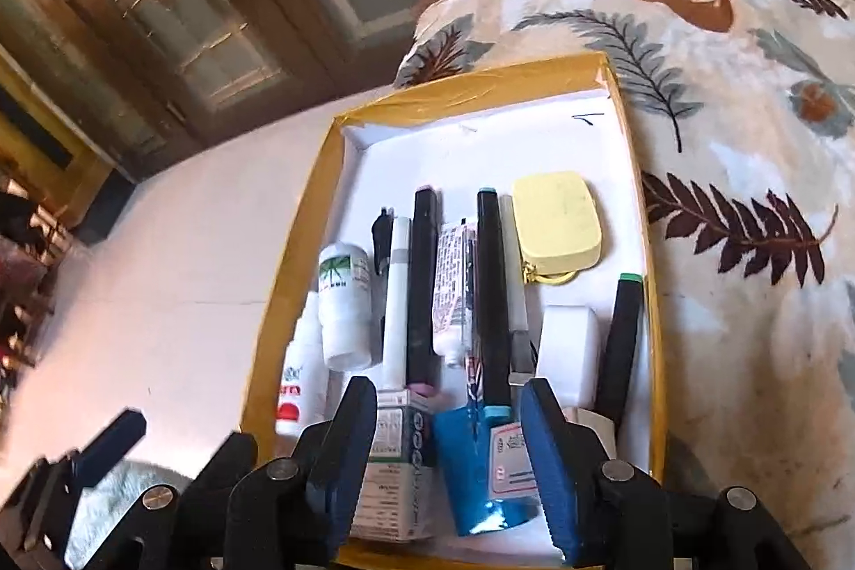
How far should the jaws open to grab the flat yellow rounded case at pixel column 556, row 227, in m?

Around 0.047 metres across.

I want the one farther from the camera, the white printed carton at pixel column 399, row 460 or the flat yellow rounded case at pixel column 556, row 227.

That would be the flat yellow rounded case.

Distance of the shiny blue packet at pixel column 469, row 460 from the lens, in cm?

Close to 19.2 centimetres.

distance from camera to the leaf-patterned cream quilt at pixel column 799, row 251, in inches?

Its depth is about 7.2 inches.

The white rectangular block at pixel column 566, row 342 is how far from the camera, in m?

0.180 metres from the camera.

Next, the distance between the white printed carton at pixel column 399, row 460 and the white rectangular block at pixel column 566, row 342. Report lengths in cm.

approx 9.4 centimetres

